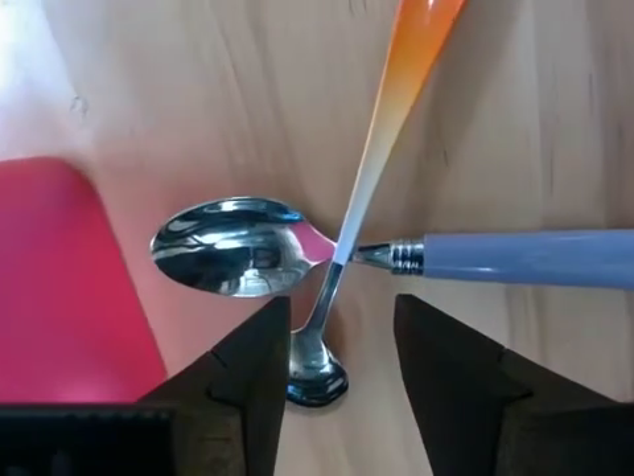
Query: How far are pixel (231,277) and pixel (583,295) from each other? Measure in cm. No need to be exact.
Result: 10 cm
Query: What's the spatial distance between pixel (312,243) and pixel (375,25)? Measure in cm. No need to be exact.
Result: 6 cm
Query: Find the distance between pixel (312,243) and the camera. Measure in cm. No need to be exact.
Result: 13 cm
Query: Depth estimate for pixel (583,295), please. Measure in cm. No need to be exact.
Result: 12 cm
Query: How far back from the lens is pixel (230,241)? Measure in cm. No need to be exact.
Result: 13 cm
